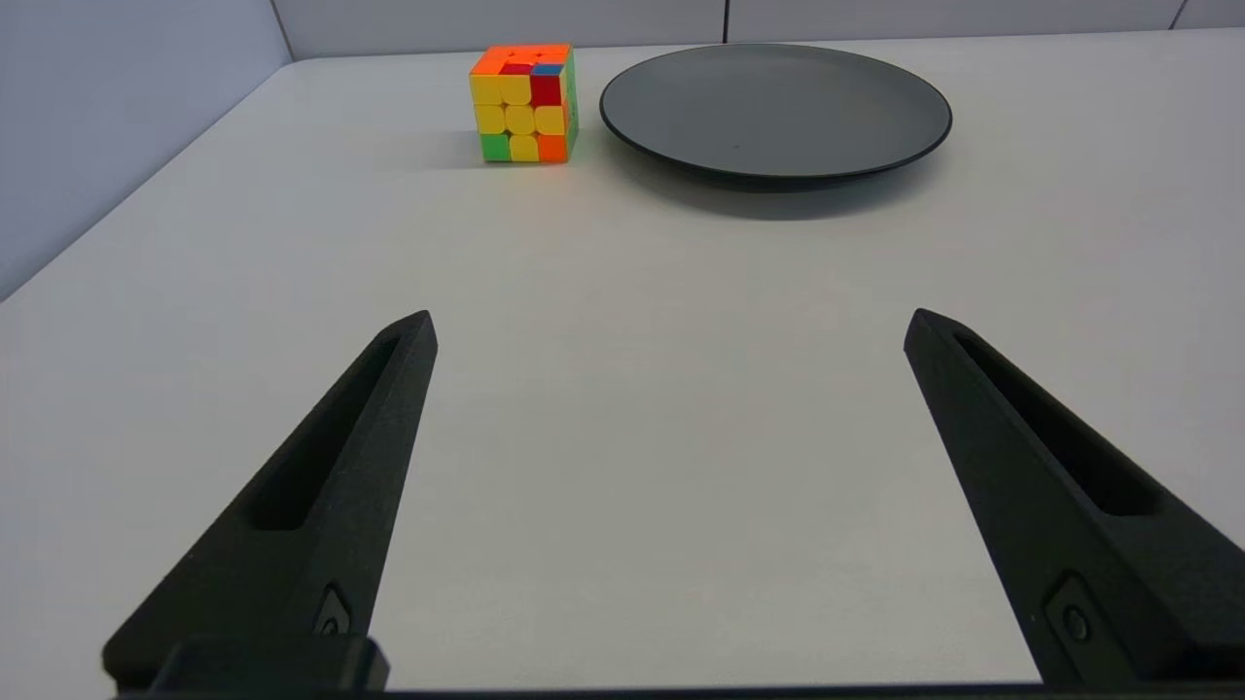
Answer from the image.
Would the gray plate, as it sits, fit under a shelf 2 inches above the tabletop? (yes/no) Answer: Yes
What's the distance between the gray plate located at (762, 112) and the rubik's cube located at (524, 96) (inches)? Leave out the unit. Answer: 6.6
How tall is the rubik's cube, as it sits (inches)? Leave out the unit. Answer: 2.2
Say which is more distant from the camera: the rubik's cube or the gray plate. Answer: gray plate
